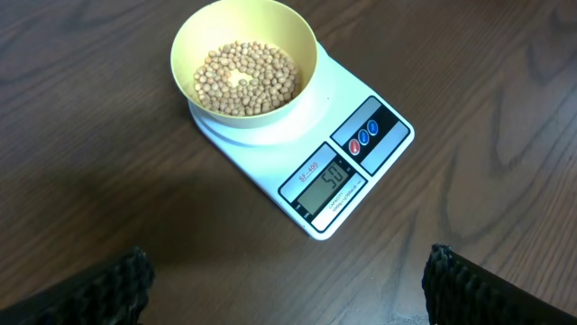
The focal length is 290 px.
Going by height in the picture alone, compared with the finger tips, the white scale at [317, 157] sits higher.
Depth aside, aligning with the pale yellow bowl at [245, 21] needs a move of 4.3 cm left and 7.1 cm up.
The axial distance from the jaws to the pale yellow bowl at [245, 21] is 23.7 cm.
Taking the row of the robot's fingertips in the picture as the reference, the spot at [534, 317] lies below it.
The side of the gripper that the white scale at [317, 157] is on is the right.
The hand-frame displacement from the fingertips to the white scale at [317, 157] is 2.6 cm right, 4.4 cm down and 17.8 cm forward.
